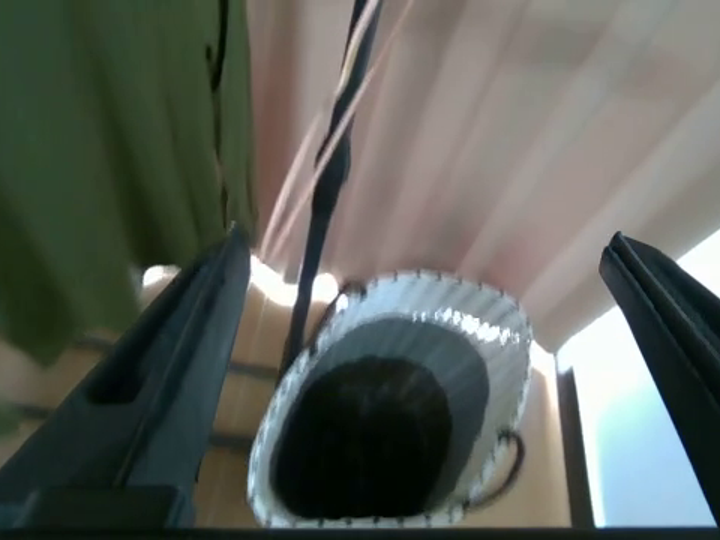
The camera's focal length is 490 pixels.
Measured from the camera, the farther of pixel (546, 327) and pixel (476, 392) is pixel (546, 327).
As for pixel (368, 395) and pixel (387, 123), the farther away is pixel (368, 395).
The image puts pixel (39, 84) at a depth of 399 mm.
